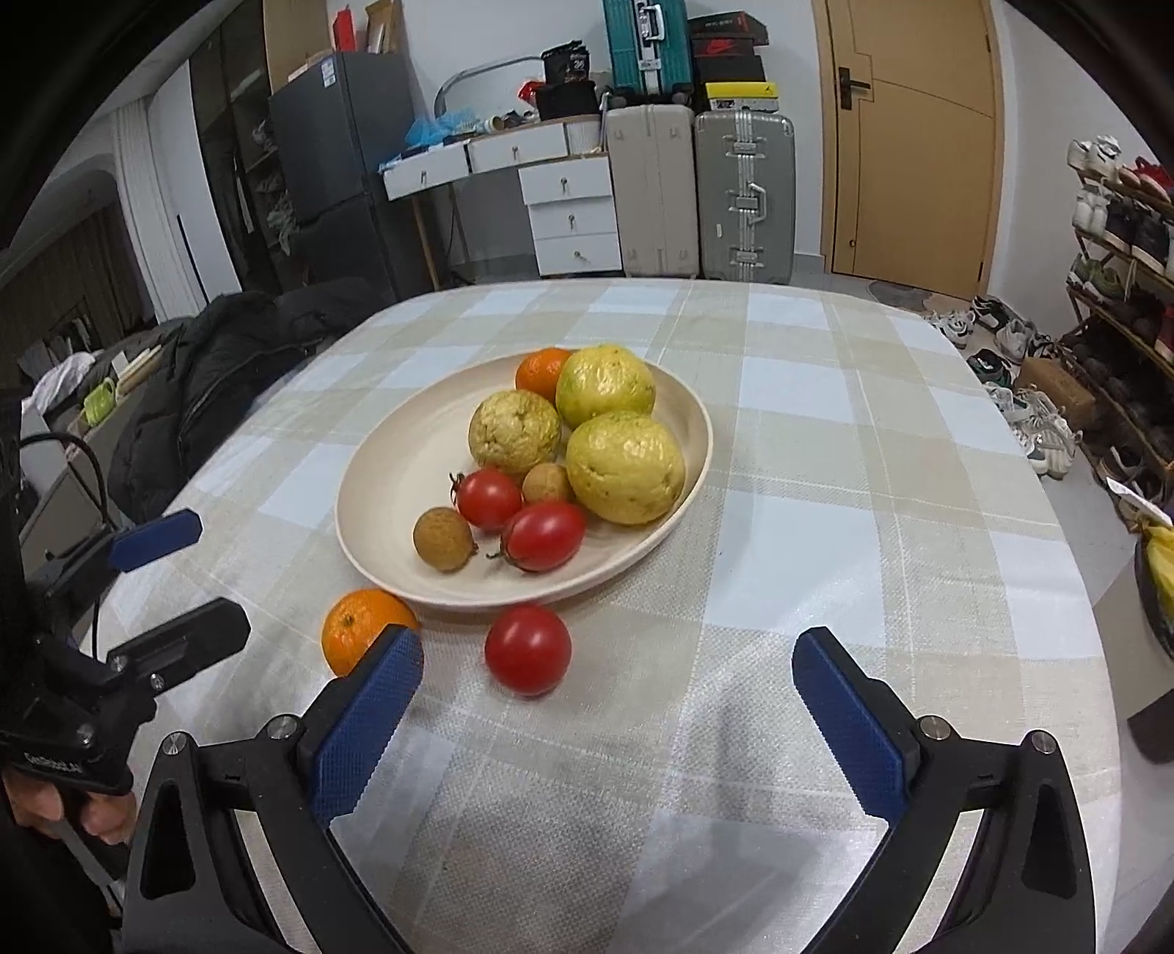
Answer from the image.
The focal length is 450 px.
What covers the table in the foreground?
The table is covered with a beige and white checked cloth.
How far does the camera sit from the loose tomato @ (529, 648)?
14 cm
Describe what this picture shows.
A gripper with blue pads reaches over a table where a cream plate holds guavas, tomatoes and other small fruit, with an orange citrus fruit and a tomato lying beside it, in a room with suitcases, a door and shoe racks.
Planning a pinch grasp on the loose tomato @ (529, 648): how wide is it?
3 cm
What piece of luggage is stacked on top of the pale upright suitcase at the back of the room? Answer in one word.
Suitcase
